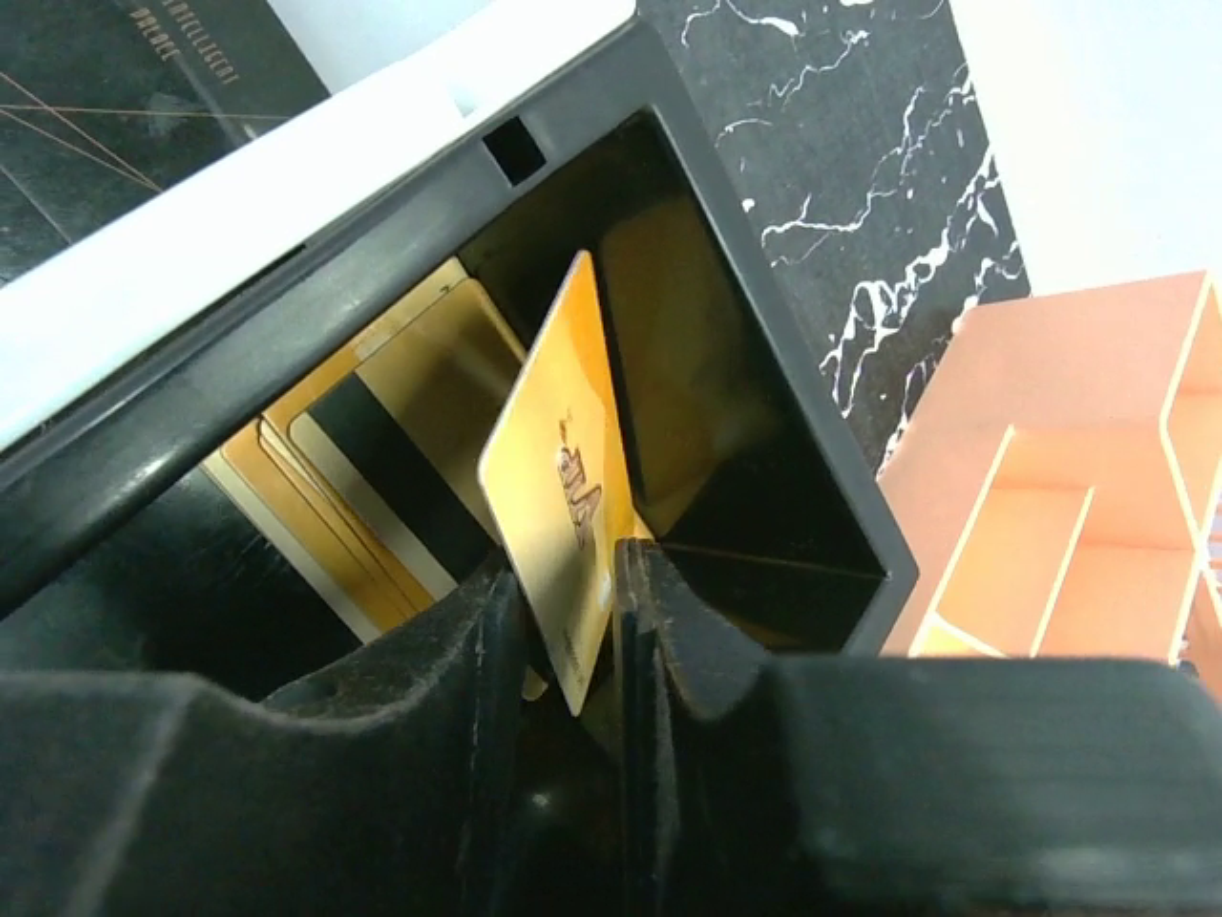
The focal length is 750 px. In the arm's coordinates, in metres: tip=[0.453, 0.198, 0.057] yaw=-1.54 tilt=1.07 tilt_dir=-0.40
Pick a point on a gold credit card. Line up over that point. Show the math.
Gold credit card: at (554, 472)
Spot straight below the gripper: (571, 550)
Error right in the image ≈ -0.016 m
Error up in the image ≈ 0.014 m
Image right, in the arm's axes = (cos(yaw), sin(yaw)) = (cos(-1.54), sin(-1.54)) = (0.031, -1.000)
Image up, in the arm's axes = (-sin(yaw), cos(yaw)) = (1.000, 0.031)
Move = error right × image right + error up × image up = -0.016 × (0.031, -1.000) + 0.014 × (1.000, 0.031) = (0.014, 0.016) m
New position = tip + move = (0.453, 0.198) + (0.014, 0.016) = (0.467, 0.214) m
Length of the move = √(0.014² + 0.016²) = 0.021 m
Already lined up (within 0.02 m)? 0.021 ≥ 0.02, so no
